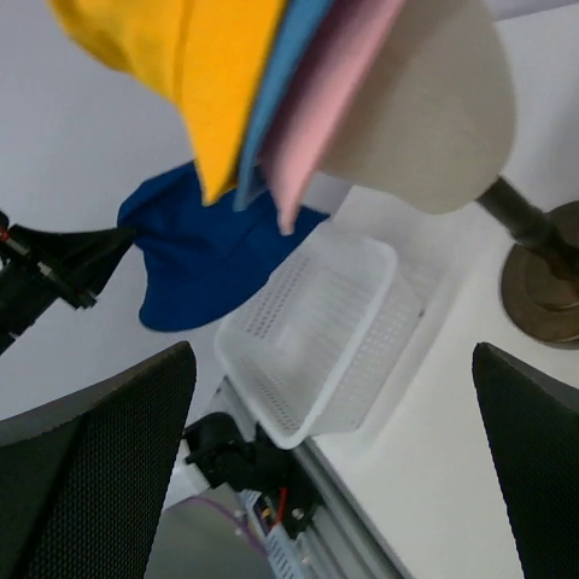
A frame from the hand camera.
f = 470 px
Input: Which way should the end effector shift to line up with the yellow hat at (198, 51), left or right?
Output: left
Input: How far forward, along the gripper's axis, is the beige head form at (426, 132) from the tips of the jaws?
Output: approximately 12.1 cm
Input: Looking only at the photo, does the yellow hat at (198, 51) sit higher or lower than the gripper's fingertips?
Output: higher
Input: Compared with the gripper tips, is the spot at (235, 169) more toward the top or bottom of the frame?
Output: top
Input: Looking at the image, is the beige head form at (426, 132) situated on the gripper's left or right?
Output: right
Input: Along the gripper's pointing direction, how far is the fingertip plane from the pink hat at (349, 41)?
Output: approximately 10.6 cm
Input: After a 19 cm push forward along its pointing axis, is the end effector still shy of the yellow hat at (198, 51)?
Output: no
